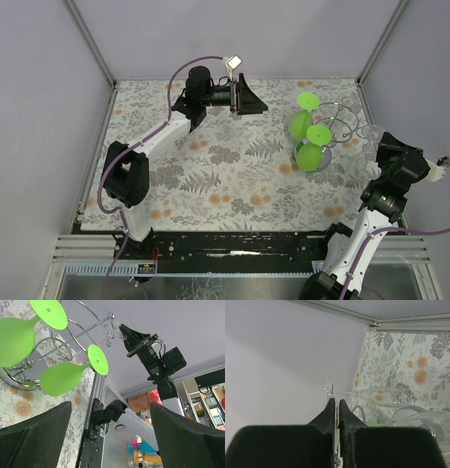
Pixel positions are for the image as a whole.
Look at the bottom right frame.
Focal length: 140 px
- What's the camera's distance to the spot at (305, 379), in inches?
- 26.3 in.
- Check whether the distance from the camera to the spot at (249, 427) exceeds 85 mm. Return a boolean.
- False
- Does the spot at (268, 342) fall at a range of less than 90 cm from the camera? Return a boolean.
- True
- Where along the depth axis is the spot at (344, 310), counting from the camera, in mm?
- 575 mm.
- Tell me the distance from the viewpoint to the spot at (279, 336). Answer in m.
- 0.564 m.
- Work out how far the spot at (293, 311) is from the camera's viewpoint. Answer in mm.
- 548 mm.
